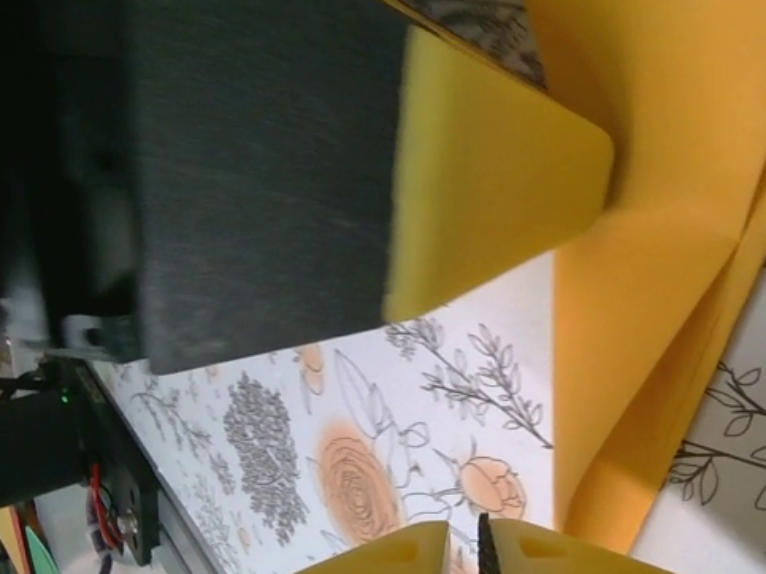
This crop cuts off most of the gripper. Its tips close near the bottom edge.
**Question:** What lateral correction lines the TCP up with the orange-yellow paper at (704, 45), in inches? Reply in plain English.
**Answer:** Lining my fingers up with the orange-yellow paper takes a sideways move of 1.2 inches to the right.

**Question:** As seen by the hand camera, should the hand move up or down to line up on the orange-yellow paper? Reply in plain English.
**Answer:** In the camera picture, the jaws need to travel toward the orange-yellow paper by going up.

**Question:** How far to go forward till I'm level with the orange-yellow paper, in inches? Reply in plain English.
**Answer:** Looking down the gripper's axis, the fingertips are behind the orange-yellow paper by 0.7 inches.

